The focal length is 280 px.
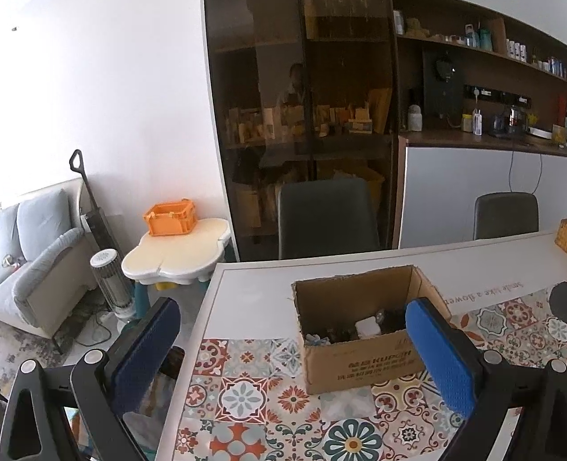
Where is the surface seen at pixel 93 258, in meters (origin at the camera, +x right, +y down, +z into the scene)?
(-1.104, 0.171, 1.318)

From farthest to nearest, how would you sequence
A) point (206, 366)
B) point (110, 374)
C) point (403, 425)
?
point (206, 366), point (403, 425), point (110, 374)

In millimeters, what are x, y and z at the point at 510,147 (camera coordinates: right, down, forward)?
(1157, -415, 1001)

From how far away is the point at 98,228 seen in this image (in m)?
1.529

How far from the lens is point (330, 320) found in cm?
51.9

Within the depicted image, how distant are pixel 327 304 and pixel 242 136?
38.53 inches

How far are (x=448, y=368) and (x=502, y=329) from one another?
593 millimetres

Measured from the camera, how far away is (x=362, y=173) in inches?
55.46

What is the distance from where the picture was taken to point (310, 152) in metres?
1.257

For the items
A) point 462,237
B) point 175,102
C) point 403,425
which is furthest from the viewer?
point 175,102

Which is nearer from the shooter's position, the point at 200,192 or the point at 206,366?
the point at 206,366

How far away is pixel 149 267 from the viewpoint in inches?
50.29

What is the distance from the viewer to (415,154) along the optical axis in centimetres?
107.4

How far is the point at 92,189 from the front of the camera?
1.680 metres

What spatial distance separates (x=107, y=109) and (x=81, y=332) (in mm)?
1540

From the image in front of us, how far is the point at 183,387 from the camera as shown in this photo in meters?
0.443

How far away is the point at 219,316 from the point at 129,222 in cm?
154.2

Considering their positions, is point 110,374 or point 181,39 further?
point 181,39

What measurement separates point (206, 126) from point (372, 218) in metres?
1.077

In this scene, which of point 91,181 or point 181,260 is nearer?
point 181,260

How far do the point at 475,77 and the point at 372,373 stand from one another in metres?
1.762

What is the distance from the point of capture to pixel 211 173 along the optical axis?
1.617 meters

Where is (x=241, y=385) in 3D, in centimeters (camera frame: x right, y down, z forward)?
(-7.9, 28.8, 44.9)
